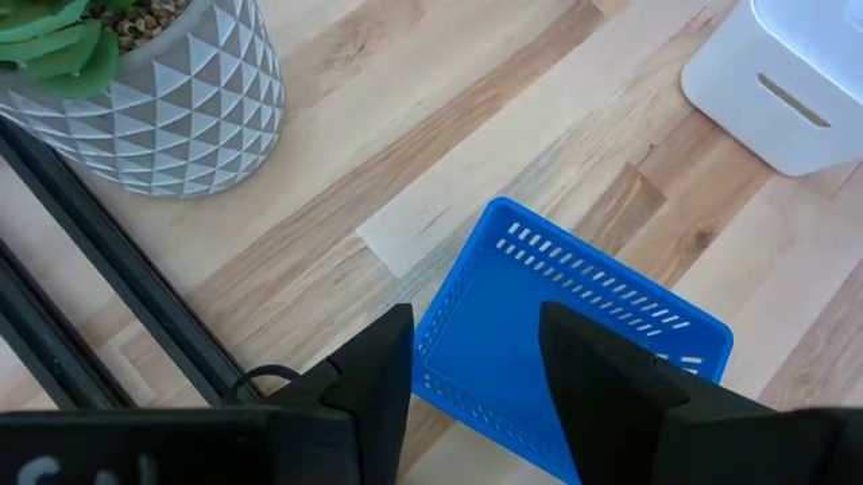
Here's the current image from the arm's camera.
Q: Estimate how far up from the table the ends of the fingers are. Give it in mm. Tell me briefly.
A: I'd estimate 170 mm.
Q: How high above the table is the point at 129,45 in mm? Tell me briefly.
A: Its height is 123 mm.
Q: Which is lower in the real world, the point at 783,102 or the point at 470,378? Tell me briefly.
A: It's the point at 470,378.
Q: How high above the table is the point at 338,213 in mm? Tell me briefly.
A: It's 0 mm up.
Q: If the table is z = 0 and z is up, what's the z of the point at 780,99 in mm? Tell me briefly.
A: It's 55 mm up.
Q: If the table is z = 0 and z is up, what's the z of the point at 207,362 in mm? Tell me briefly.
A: Its height is 16 mm.
